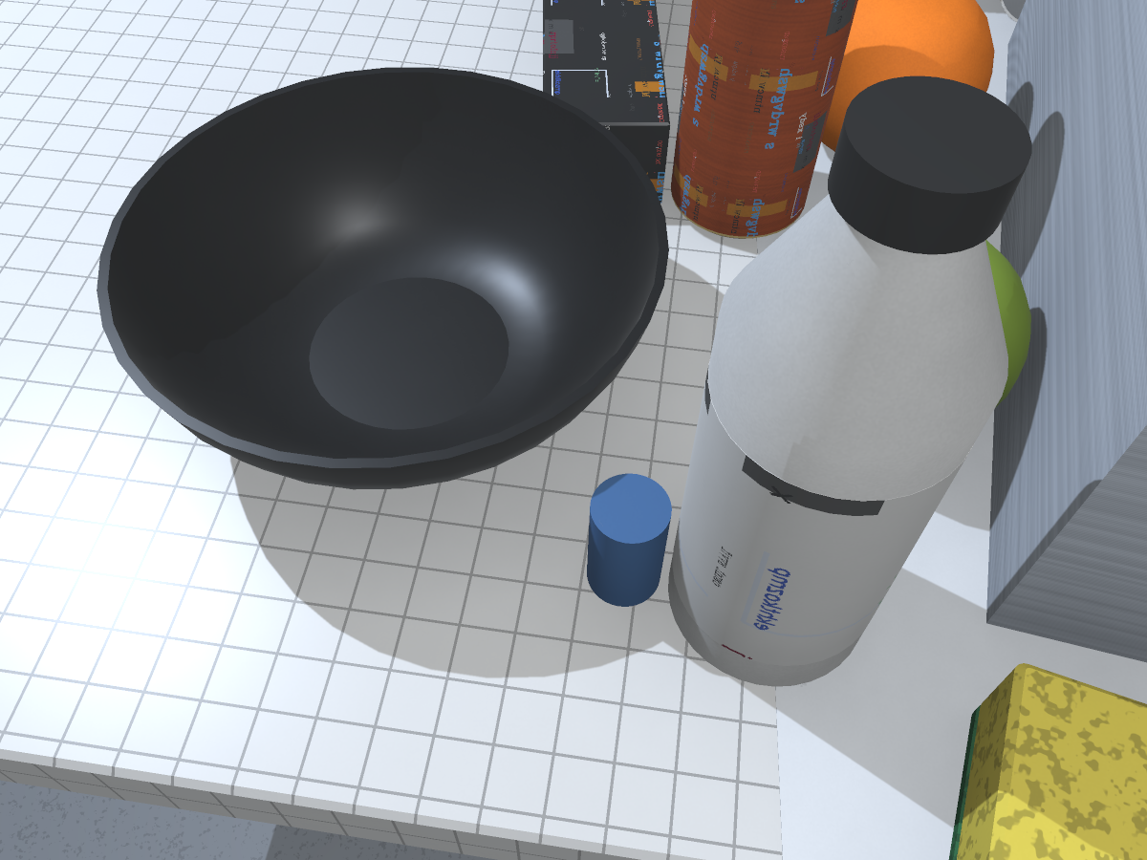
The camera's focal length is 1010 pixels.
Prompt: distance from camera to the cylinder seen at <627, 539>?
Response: About 266 millimetres from the camera.

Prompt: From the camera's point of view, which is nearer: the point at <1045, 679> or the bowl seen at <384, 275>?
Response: the point at <1045, 679>

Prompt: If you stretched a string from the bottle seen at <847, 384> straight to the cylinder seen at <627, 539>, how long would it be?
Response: Around 98 millimetres, point to point.

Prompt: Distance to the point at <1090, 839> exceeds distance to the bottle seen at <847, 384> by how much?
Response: Close to 42 millimetres.

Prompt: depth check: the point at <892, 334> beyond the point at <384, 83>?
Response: Nope.

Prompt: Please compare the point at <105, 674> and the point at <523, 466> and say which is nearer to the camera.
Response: I'd say the point at <105, 674>.

